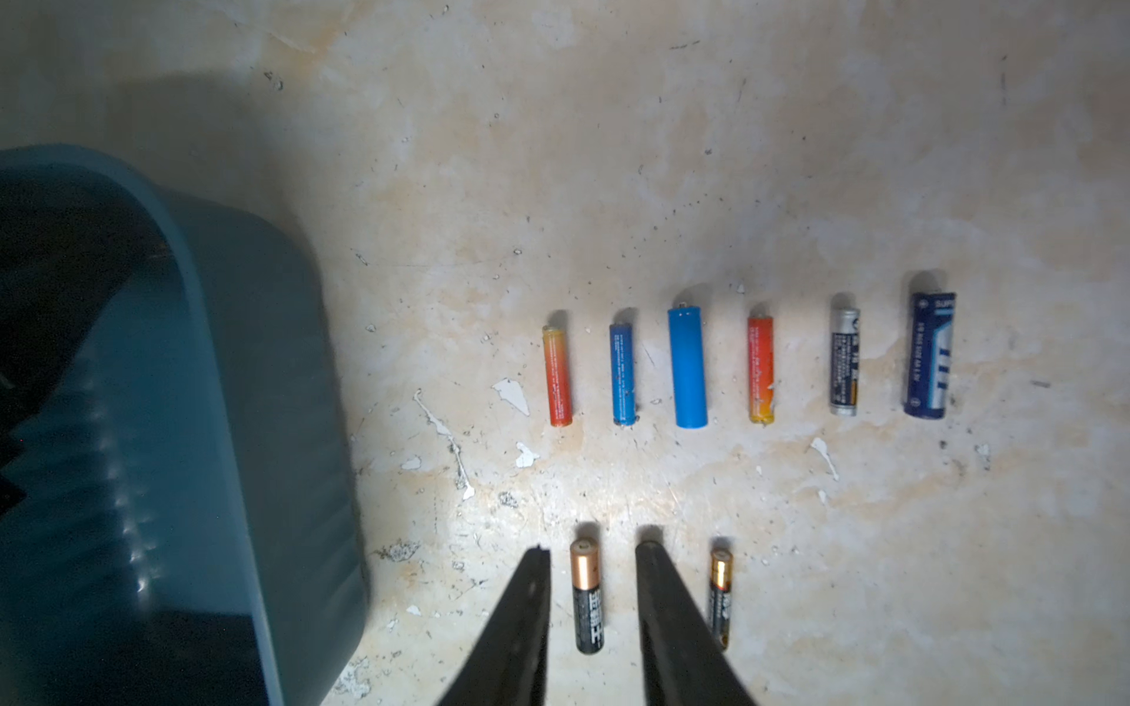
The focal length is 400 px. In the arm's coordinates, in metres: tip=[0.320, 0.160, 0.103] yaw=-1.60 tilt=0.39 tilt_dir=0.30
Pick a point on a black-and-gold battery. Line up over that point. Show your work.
Black-and-gold battery: pixel (586, 550)
Going straight down, the gripper lands at: (603, 441)
Gap right in the image ≈ -0.007 m
Gap up in the image ≈ -0.046 m
Image right, in the arm's axes = (cos(yaw), sin(yaw)) = (cos(-1.60), sin(-1.60)) = (-0.029, -1.000)
Image up, in the arm's axes = (-sin(yaw), cos(yaw)) = (1.000, -0.029)
Move = gap right × image right + gap up × image up = -0.007 × (-0.029, -1.000) + (-0.046) × (1.000, -0.029) = (-0.046, 0.008) m
Target = tip + move = (0.320, 0.160) + (-0.046, 0.008) = (0.274, 0.168) m
Length of the move = √((-0.046)² + 0.008²) = 0.047 m
Lined up already (within 0.02 m)? 0.047 ≥ 0.02, so no
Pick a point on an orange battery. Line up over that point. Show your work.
Orange battery: pixel (551, 334)
Going straight down, the gripper lands at: (603, 441)
Gap right in the image ≈ -0.023 m
Gap up in the image ≈ 0.047 m
Image right, in the arm's axes = (cos(yaw), sin(yaw)) = (cos(-1.60), sin(-1.60)) = (-0.029, -1.000)
Image up, in the arm's axes = (-sin(yaw), cos(yaw)) = (1.000, -0.029)
Move = gap right × image right + gap up × image up = -0.023 × (-0.029, -1.000) + 0.047 × (1.000, -0.029) = (0.048, 0.022) m
Target = tip + move = (0.320, 0.160) + (0.048, 0.022) = (0.368, 0.182) m
Length of the move = √(0.048² + 0.022²) = 0.053 m
Lined up already (within 0.02 m)? 0.053 ≥ 0.02, so no
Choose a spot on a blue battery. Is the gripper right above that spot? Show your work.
Blue battery: pixel (931, 307)
Going straight down, the gripper lands at: (603, 441)
Gap right in the image ≈ 0.128 m
Gap up in the image ≈ 0.060 m
Image right, in the arm's axes = (cos(yaw), sin(yaw)) = (cos(-1.60), sin(-1.60)) = (-0.029, -1.000)
Image up, in the arm's axes = (-sin(yaw), cos(yaw)) = (1.000, -0.029)
Move = gap right × image right + gap up × image up = 0.128 × (-0.029, -1.000) + 0.060 × (1.000, -0.029) = (0.056, -0.130) m
Target = tip + move = (0.320, 0.160) + (0.056, -0.130) = (0.376, 0.030) m
Length of the move = √(0.056² + (-0.130)²) = 0.142 m
Lined up (within 0.02 m)? 0.142 ≥ 0.02, so no
